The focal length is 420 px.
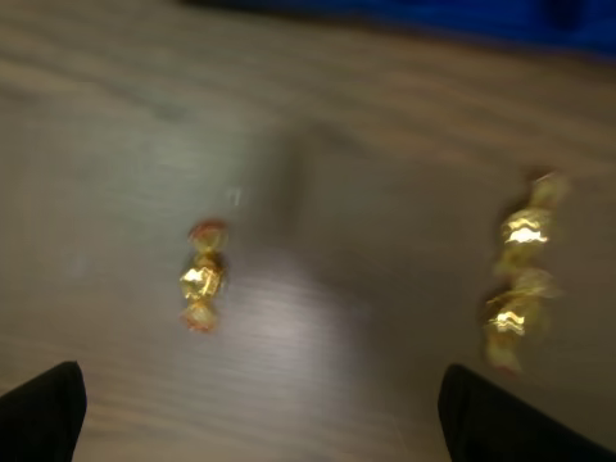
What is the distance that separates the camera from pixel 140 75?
0.216 m

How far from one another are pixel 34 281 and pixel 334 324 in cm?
17.1

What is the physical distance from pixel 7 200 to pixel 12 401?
0.635 feet

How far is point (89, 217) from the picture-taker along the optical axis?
22.1cm

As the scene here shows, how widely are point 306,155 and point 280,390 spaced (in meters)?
0.134

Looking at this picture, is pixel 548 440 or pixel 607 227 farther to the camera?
pixel 607 227

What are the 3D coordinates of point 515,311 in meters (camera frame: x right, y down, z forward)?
(0.112, 0.044, 0.239)

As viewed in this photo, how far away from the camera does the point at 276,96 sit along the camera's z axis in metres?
0.223

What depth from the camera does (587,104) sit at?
23.8 cm

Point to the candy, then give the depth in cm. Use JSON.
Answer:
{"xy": [202, 275], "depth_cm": 22.0}

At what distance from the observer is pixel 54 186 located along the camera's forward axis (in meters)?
0.217

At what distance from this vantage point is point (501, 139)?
0.775 feet

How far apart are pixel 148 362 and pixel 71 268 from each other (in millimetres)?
69

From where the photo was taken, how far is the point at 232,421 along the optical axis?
0.240 meters

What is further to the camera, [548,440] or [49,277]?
[49,277]

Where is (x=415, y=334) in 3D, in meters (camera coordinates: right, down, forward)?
(0.060, 0.058, 0.244)

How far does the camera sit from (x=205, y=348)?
9.22 inches

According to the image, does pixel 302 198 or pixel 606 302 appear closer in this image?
pixel 302 198
